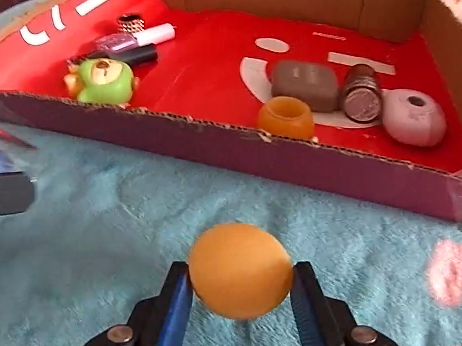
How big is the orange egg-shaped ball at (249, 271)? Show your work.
Physical size ~ 3.5 cm
Edge pixels: (189, 271), (292, 271)
Size in pixels = 292 - 189 = 103 px
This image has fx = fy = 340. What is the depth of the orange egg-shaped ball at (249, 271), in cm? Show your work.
Distance = focal length * physical size / size in pixels = 340 * 3.5 / 103 = 11.6 cm
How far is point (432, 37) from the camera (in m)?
0.26
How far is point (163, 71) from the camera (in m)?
0.26
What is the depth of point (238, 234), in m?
0.12
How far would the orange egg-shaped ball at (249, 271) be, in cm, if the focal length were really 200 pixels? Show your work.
Distance = focal length * physical size / size in pixels = 200 * 3.5 / 103 = 6.8 cm
